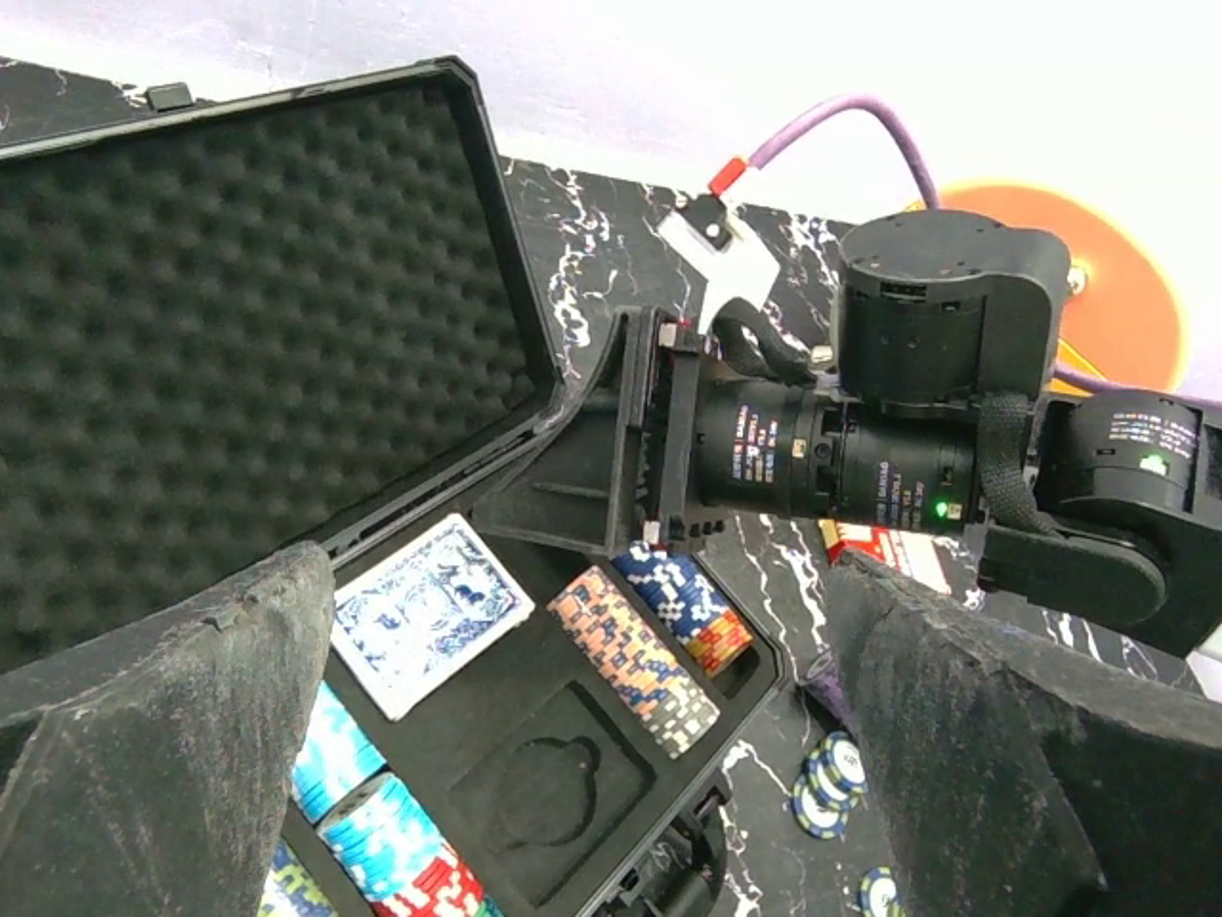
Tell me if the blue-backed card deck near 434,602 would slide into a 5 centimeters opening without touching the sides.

no

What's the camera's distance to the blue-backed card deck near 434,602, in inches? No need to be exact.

The estimated depth of the blue-backed card deck near 434,602 from the camera is 16 inches.

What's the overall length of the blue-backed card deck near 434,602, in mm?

In real life, the blue-backed card deck near 434,602 is about 92 millimeters long.

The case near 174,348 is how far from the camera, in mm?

The case near 174,348 has a depth from the camera of 374 millimeters.

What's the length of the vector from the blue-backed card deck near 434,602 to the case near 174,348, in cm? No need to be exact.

Measured in 3D, the distance from the blue-backed card deck near 434,602 to the case near 174,348 is 17 centimeters.

